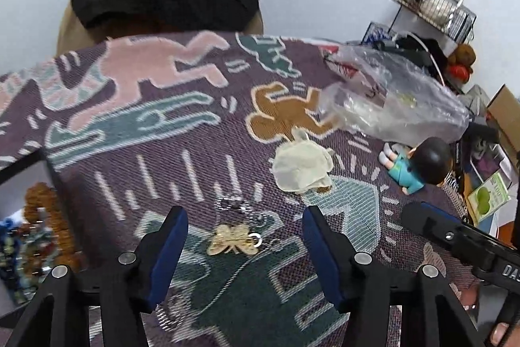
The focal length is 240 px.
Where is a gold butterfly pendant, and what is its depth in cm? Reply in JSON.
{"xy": [236, 238], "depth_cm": 20.1}
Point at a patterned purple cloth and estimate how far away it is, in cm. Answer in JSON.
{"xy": [143, 126], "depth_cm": 26.8}
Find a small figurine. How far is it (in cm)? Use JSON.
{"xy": [427, 163], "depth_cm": 24.6}
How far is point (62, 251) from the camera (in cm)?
12.5
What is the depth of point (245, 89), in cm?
35.2
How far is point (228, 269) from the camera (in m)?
0.187
